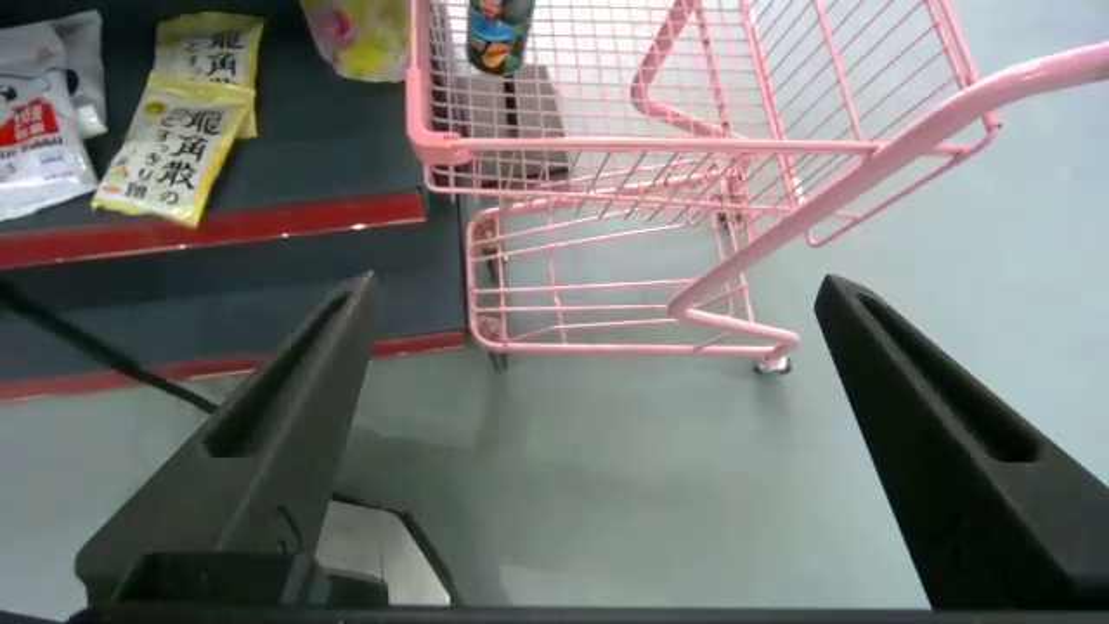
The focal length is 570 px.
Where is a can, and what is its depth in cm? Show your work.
Location: (491, 33)
Endpoints: (469, 34), (526, 37)
Span in the image = √((526 - 469)² + (37 - 34)²) = 57 px
Real span ≈ 5.9 cm
Depth = focal length · real span / span in the image = 570 · 5.9 / 57 = 59.0 cm
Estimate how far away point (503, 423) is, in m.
1.114
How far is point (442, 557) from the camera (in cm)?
105.3
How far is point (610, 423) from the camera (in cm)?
112.1
